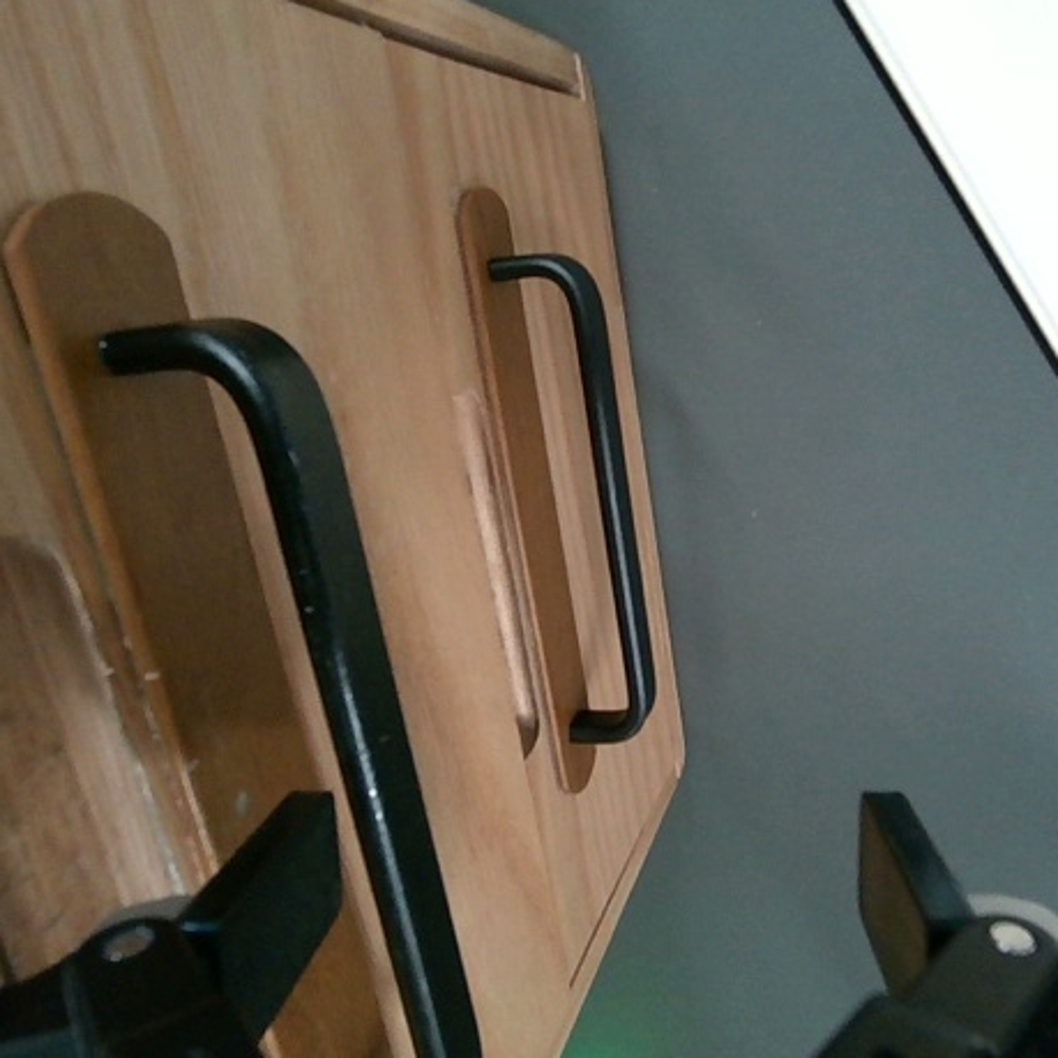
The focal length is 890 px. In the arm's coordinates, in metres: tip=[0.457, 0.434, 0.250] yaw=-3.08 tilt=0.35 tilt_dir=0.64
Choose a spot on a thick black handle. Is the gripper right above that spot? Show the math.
Thick black handle: pixel (621, 724)
Spot straight below the gripper: (797, 442)
Offset right in the picture ≈ -0.040 m
Offset up in the picture ≈ -0.071 m
Picture right, in the arm's axes = (cos(yaw), sin(yaw)) = (cos(-3.08), sin(-3.08)) = (-0.998, -0.062)
Picture up, in the arm's axes = (-sin(yaw), cos(yaw)) = (0.062, -0.998)
Move = offset right * picture right + offset up * picture up = -0.040 * (-0.998, -0.062) + (-0.071) * (0.062, -0.998) = (0.036, 0.073) m
Target = tip + move = (0.457, 0.434) + (0.036, 0.073) = (0.493, 0.507) m
Distance to move = sqrt(0.036^2 + 0.073^2) = 0.081 m
Lined up (within 0.02 m)? 0.081 >= 0.02, so no
